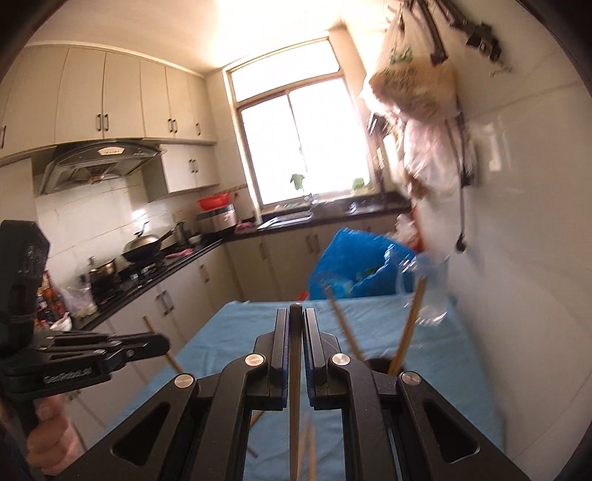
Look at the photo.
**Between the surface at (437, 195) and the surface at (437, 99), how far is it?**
My estimate is 501mm.

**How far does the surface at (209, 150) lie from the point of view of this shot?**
Looks like 2044mm.

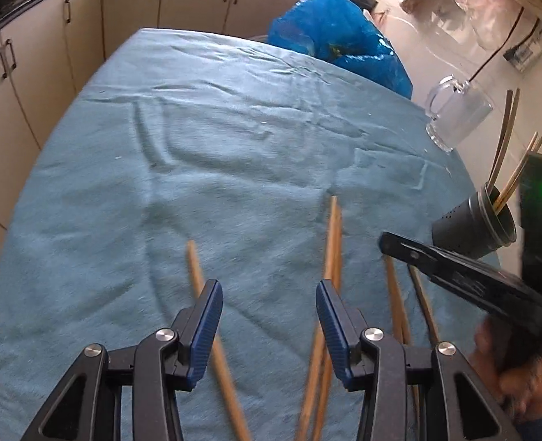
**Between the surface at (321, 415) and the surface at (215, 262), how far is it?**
My estimate is 150mm.

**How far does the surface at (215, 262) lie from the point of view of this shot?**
Looks like 187mm.

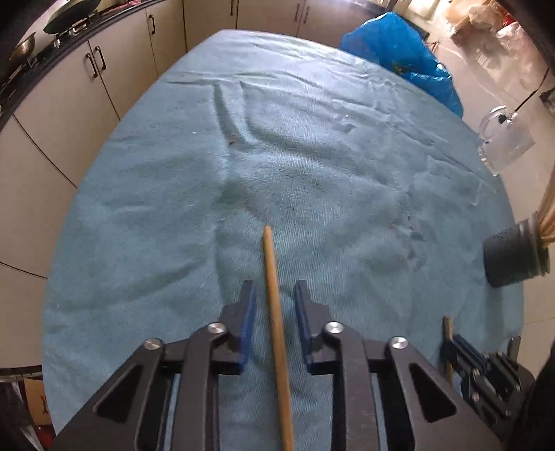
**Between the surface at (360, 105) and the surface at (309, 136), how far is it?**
My estimate is 111mm.

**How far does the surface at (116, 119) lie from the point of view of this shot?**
Looks like 687mm.

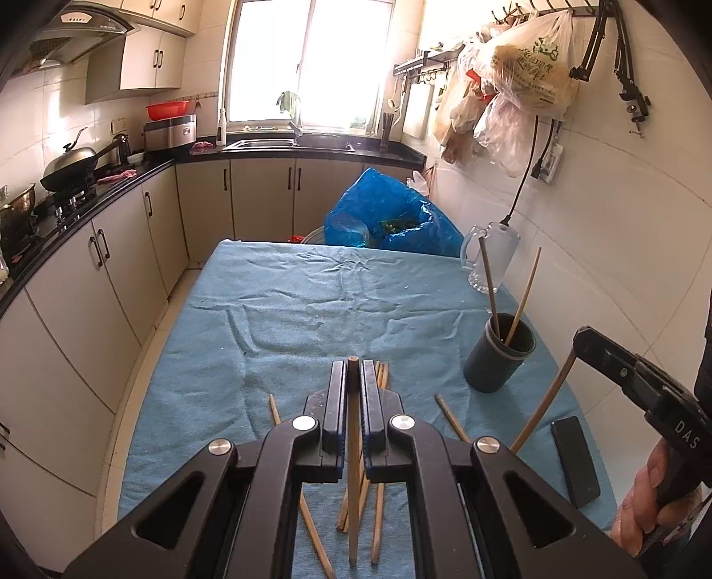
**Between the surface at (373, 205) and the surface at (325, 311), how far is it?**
My estimate is 521mm.

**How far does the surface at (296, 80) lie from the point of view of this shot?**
Looks like 1468mm.

